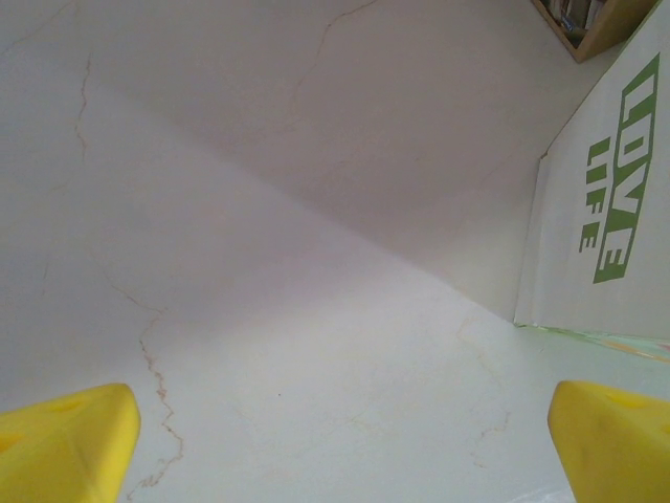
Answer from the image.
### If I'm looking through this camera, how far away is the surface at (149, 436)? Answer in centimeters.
27.8 cm.

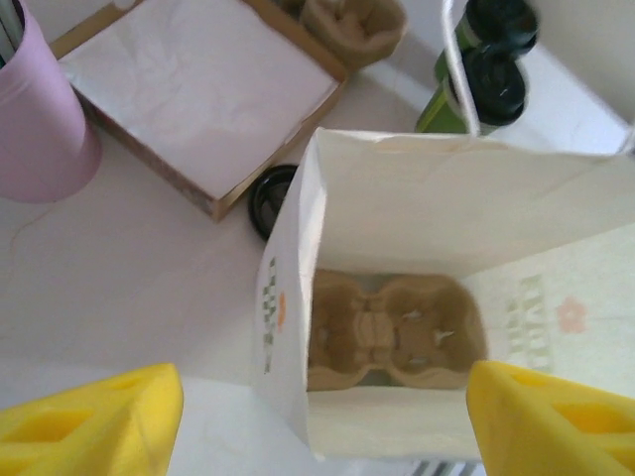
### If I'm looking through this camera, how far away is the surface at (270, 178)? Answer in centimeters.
39.4 cm.

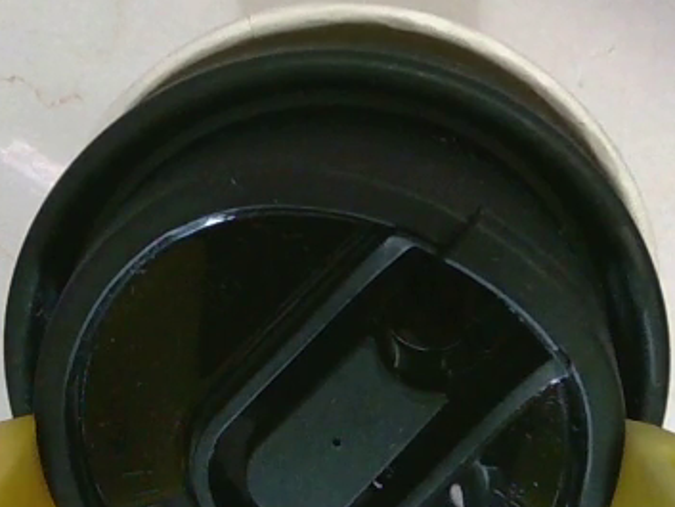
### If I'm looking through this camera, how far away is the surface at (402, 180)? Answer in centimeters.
8.1 cm.

